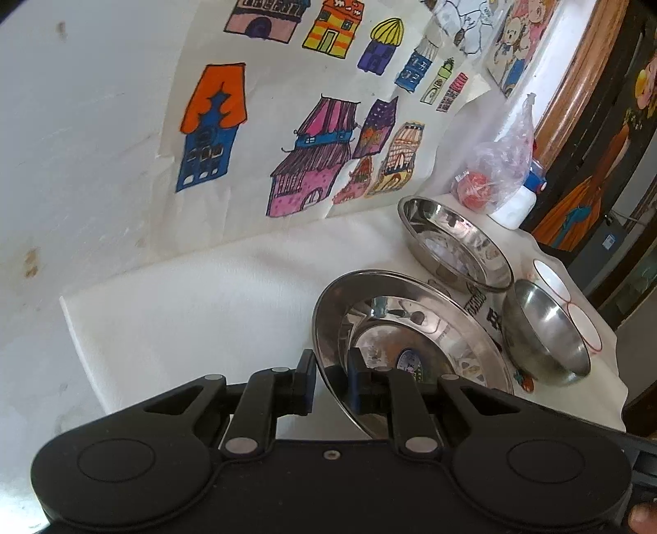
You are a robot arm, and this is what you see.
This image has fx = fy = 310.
So how far away from us is the spot at (188, 318) in this picture? In centimeters, please. Answer in JSON.

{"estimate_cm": 17.0}

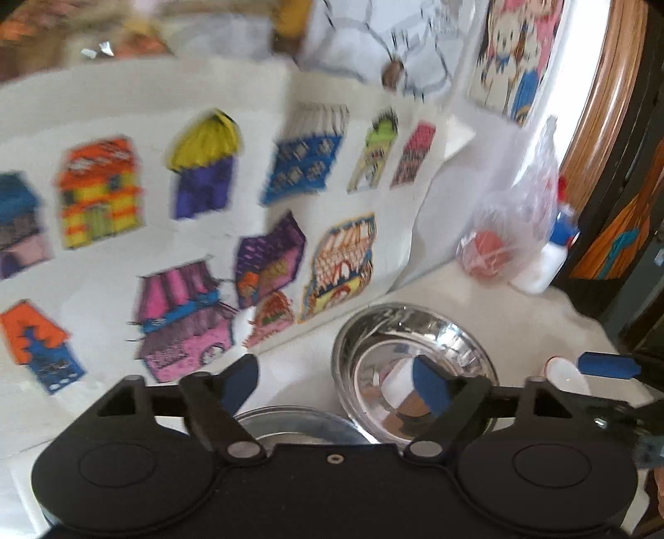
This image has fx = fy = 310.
So how far away from us is the spot at (385, 22) in this picture? In centimeters, please. Answer in JSON.

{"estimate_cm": 13.6}

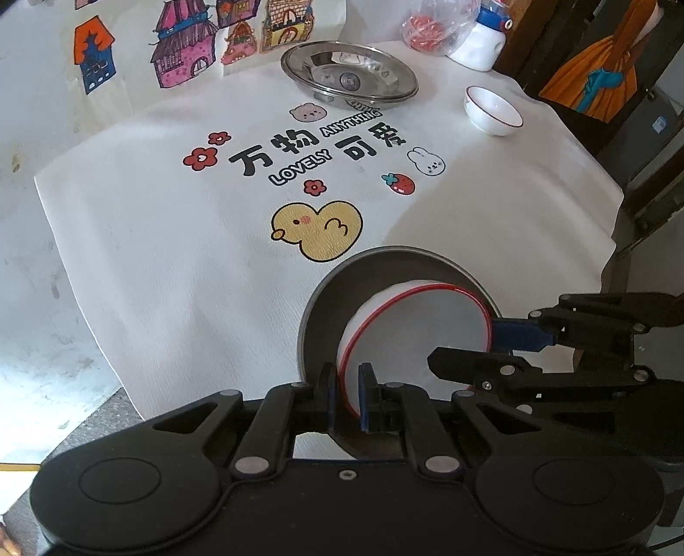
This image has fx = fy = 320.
So how far away from us is the spot at (240, 203) in this picture? In centimeters, please. Answer in JSON.

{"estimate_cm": 24.6}

